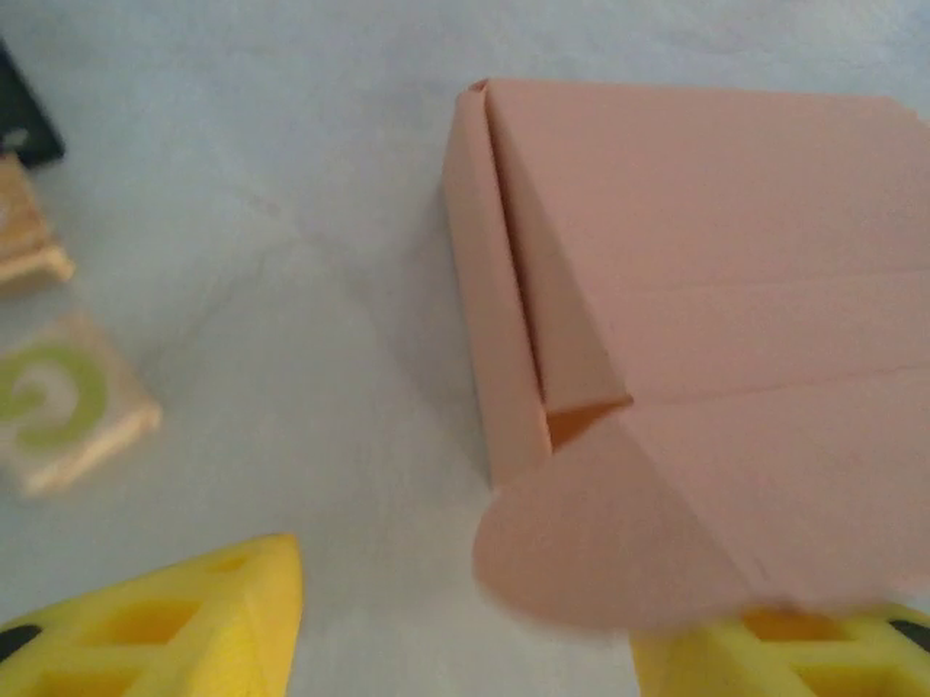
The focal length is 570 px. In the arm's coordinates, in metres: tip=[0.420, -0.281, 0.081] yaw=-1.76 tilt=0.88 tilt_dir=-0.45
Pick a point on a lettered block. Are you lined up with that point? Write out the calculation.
Lettered block: pixel (66, 414)
Spot straight below the gripper: (395, 571)
Offset right in the image ≈ -0.076 m
Offset up in the image ≈ 0.032 m
Image right, in the arm's axes = (cos(yaw), sin(yaw)) = (cos(-1.76), sin(-1.76)) = (-0.188, -0.982)
Image up, in the arm's axes = (-sin(yaw), cos(yaw)) = (0.982, -0.188)
Move = offset right × image right + offset up × image up = -0.076 × (-0.188, -0.982) + 0.032 × (0.982, -0.188) = (0.046, 0.069) m
New position = tip + move = (0.420, -0.281) + (0.046, 0.069) = (0.466, -0.212) m
Distance to move = √(0.046² + 0.069²) = 0.083 m
Lined up (within 0.02 m)? 0.083 ≥ 0.02, so no
